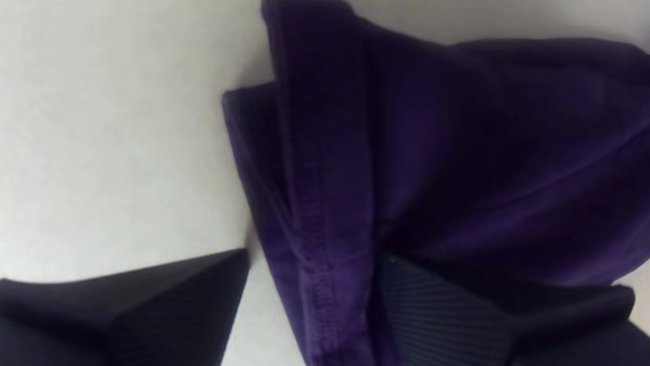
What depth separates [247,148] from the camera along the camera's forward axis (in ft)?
0.363

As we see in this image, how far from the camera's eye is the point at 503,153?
12.8 cm

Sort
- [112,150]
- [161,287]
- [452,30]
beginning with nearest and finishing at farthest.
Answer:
[161,287] < [112,150] < [452,30]

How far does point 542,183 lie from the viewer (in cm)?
13.2

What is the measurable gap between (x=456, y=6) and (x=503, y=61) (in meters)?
0.035

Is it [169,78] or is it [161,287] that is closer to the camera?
[161,287]

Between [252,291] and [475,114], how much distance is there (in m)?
0.110

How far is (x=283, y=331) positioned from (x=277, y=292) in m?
0.017

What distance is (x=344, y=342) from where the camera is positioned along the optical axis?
0.343ft

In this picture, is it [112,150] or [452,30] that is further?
[452,30]

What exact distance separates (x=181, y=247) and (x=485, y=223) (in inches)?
4.61

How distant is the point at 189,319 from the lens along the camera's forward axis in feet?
0.229

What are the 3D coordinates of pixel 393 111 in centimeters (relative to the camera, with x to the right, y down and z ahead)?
(2.3, -2.4, 10.9)

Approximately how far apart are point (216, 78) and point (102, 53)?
4.9 centimetres

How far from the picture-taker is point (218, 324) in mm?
89

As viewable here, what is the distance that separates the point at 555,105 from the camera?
0.449 ft

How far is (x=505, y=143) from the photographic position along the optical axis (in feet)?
0.423

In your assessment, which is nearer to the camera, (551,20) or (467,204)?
(467,204)

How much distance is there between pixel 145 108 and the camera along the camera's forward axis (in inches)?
4.24

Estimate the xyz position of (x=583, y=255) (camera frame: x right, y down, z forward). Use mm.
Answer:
(136, 39, 136)

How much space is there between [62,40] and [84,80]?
0.024m

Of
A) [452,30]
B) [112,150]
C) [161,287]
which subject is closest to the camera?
[161,287]

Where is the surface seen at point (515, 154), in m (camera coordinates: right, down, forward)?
(0.082, -0.012, 0.129)
